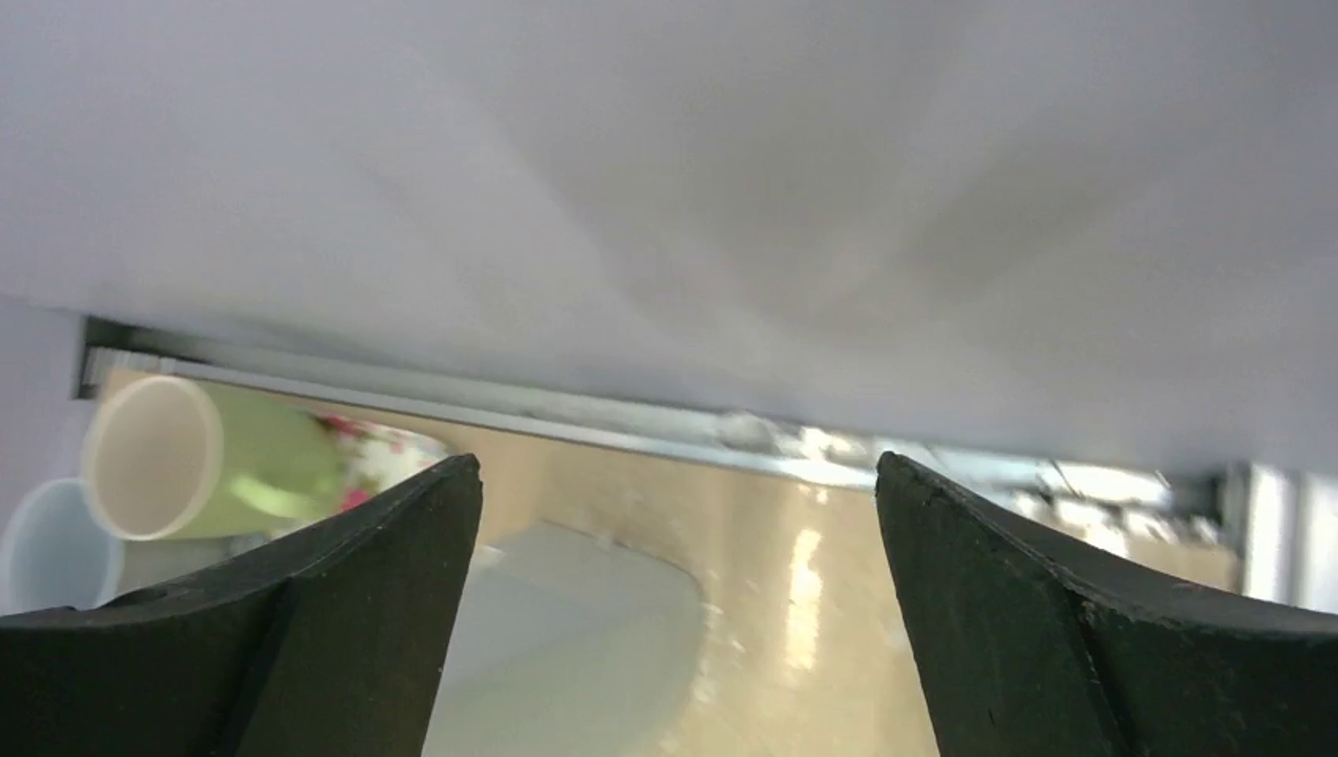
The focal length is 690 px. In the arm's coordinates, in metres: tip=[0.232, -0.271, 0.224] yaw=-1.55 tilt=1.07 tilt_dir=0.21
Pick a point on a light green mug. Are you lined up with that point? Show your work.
Light green mug: pixel (210, 461)
Where the gripper would land, going straight down: (811, 530)
Error right in the image ≈ -0.270 m
Error up in the image ≈ 0.032 m
Image right, in the arm's axes = (cos(yaw), sin(yaw)) = (cos(-1.55), sin(-1.55)) = (0.021, -1.000)
Image up, in the arm's axes = (-sin(yaw), cos(yaw)) = (1.000, 0.021)
Move = error right * image right + error up * image up = -0.270 * (0.021, -1.000) + 0.032 * (1.000, 0.021) = (0.026, 0.271) m
New position = tip + move = (0.232, -0.271) + (0.026, 0.271) = (0.258, 0.000) m
Distance to move = sqrt(0.026^2 + 0.271^2) = 0.272 m
Lined up (within 0.02 m)? 0.272 >= 0.02, so no
